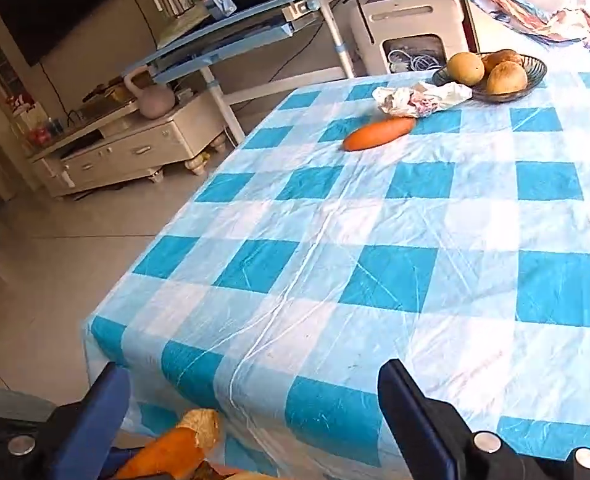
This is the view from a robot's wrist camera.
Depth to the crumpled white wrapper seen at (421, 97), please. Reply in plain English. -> The crumpled white wrapper seen at (421, 97) is at a depth of 35.7 cm.
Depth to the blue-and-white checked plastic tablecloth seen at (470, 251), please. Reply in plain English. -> The blue-and-white checked plastic tablecloth seen at (470, 251) is at a depth of 22.7 cm.
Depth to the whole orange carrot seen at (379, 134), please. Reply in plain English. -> The whole orange carrot seen at (379, 134) is at a depth of 37.1 cm.
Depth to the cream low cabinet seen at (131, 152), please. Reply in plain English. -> The cream low cabinet seen at (131, 152) is at a depth of 168.2 cm.
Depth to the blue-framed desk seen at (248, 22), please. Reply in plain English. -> The blue-framed desk seen at (248, 22) is at a depth of 95.2 cm.
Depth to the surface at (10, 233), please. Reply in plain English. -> The surface at (10, 233) is at a depth of 253.7 cm.
